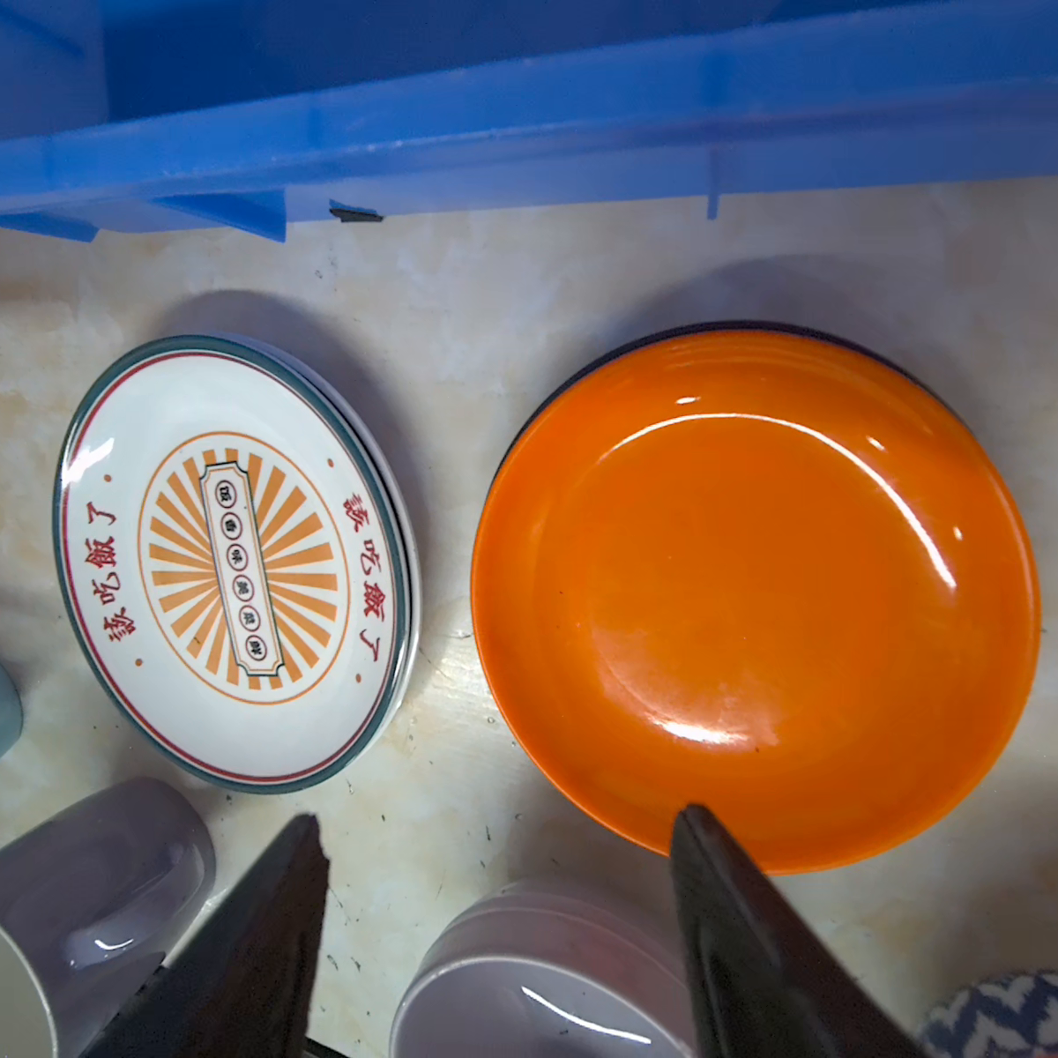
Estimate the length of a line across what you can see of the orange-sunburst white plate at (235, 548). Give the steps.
Real size ≈ 18.3 cm
Edge pixels: (182, 337), (290, 789)
Apparent size = √((290 − 182)² + (789 − 337)²) = 465 px
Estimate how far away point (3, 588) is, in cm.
33.0
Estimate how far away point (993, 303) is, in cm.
16.2
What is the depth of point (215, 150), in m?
0.13
